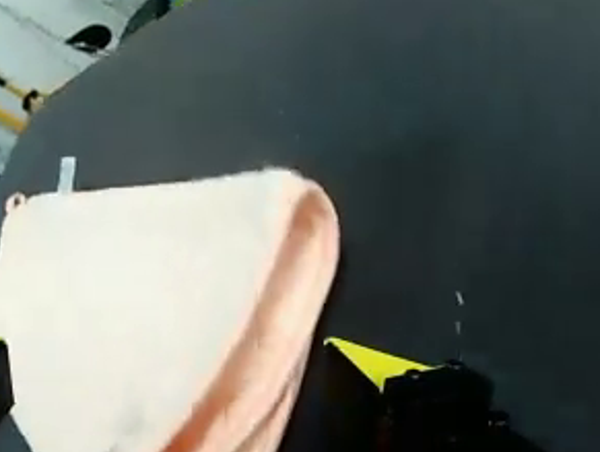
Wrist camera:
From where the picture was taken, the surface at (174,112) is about 33.2 cm away.
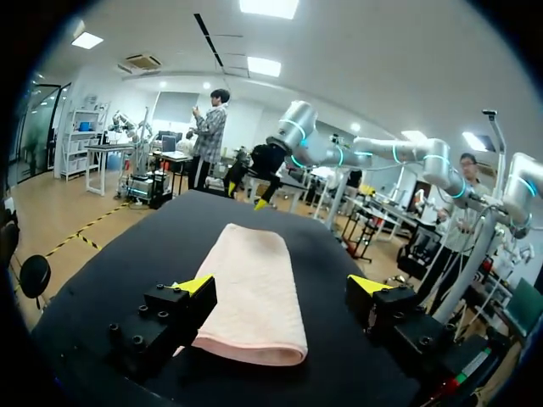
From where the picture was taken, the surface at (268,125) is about 351.8 cm away.
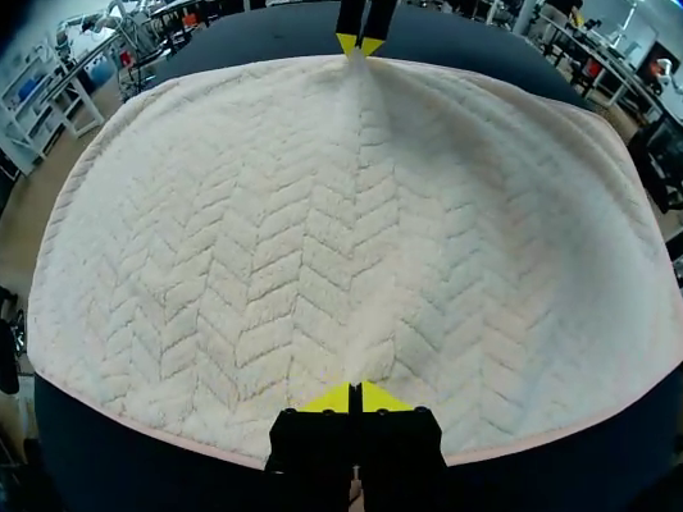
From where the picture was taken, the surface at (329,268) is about 13.4 cm away.
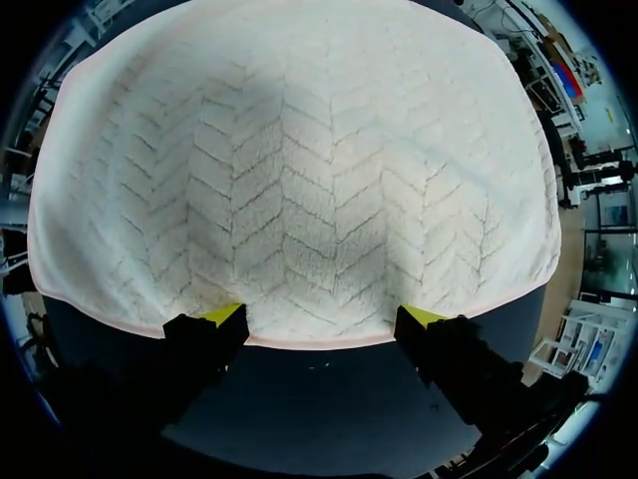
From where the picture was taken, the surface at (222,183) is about 9.4 cm away.
